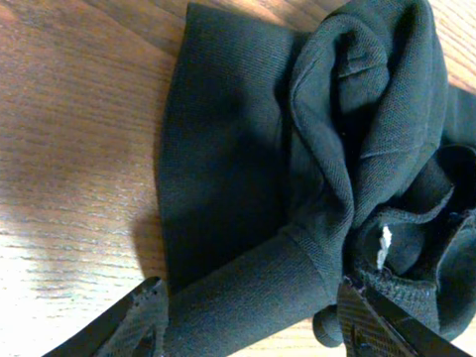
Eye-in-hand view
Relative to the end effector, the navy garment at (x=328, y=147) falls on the right.
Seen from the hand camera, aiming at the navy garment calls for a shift up.
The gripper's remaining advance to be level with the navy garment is 5.8 cm.
